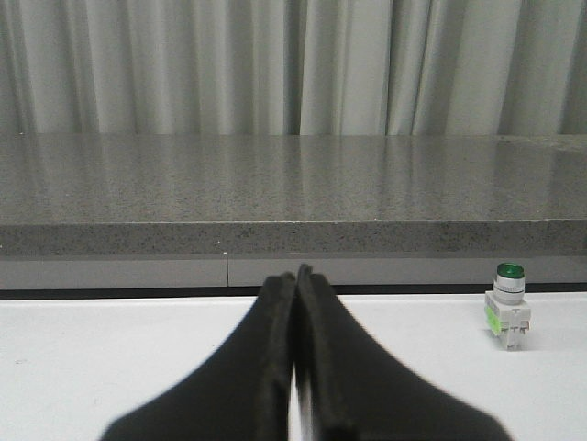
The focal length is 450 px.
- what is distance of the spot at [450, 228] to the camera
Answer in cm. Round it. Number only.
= 52
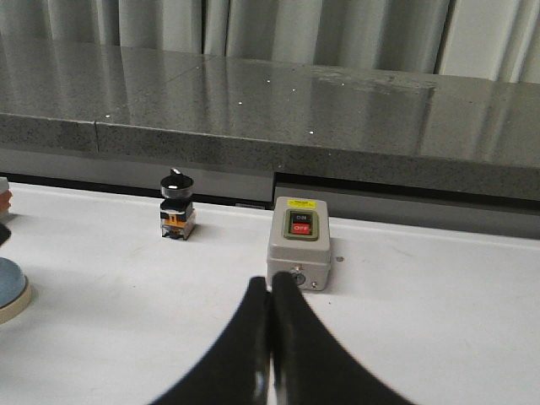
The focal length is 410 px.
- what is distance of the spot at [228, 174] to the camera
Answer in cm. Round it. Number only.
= 53
